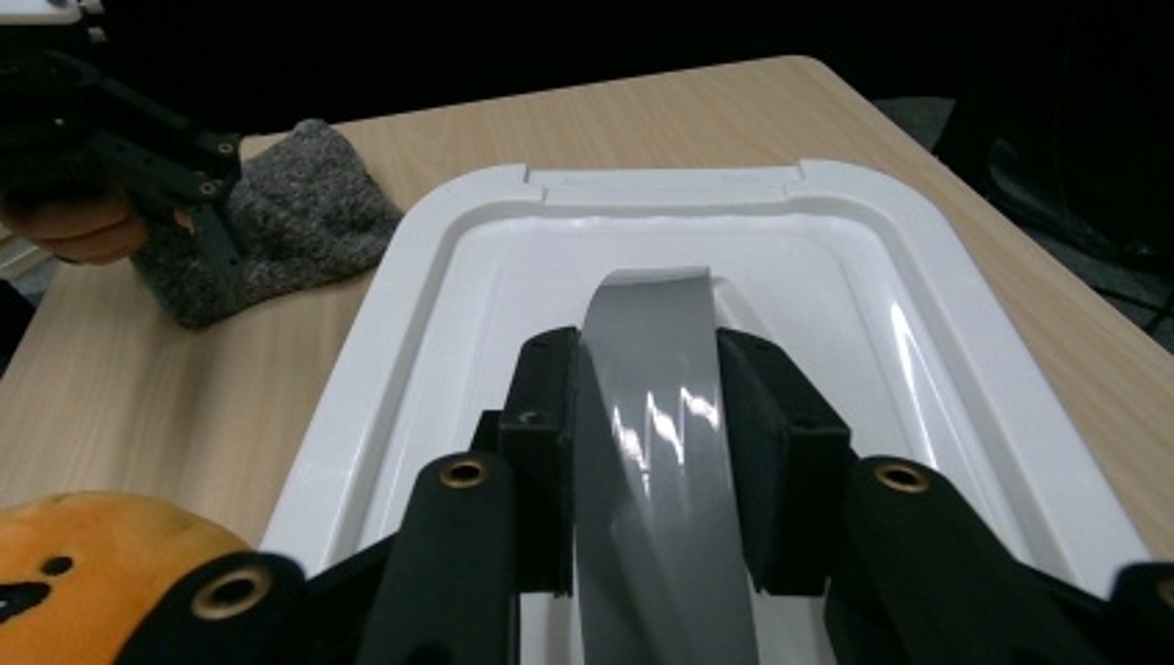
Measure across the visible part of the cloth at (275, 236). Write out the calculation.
True size: about 13.5 cm
Endpoints: (169, 311), (366, 173)
Size in pixels = sqrt((366 - 169)^2 + (311 - 173)^2) = 241 px
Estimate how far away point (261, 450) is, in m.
0.29
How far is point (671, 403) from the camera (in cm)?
8.7
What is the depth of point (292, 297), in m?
0.36
